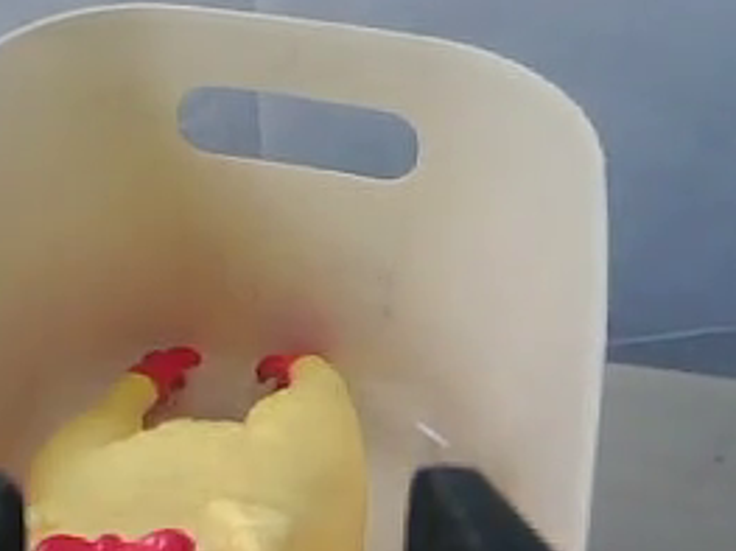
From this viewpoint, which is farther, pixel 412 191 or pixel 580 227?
pixel 412 191

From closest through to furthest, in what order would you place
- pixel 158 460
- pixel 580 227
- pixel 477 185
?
1. pixel 158 460
2. pixel 580 227
3. pixel 477 185

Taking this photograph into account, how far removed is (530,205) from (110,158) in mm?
136

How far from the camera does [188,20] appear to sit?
408 mm

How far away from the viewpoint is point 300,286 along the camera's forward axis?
0.47 m

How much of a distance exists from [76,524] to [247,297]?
18.4 cm

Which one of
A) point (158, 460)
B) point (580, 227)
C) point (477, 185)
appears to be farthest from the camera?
point (477, 185)

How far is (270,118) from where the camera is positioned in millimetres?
587

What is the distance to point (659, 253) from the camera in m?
0.65

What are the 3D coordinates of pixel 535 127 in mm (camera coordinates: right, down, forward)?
(46, -41, 382)

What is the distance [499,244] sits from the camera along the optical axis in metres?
0.40

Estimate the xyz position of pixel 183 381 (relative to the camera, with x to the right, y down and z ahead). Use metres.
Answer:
(-0.064, 0.037, 0.475)

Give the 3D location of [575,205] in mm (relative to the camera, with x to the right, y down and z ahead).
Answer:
(52, -18, 358)

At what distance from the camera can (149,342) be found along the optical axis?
1.588 feet

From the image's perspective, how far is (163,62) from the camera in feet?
1.37

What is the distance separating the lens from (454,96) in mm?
403

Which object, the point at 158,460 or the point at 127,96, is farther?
the point at 127,96

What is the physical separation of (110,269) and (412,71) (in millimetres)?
126

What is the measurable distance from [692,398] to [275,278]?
0.15 meters

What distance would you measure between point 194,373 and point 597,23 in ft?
0.74

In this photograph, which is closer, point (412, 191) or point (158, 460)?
point (158, 460)

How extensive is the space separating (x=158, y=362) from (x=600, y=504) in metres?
0.15

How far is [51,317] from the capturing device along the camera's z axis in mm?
443
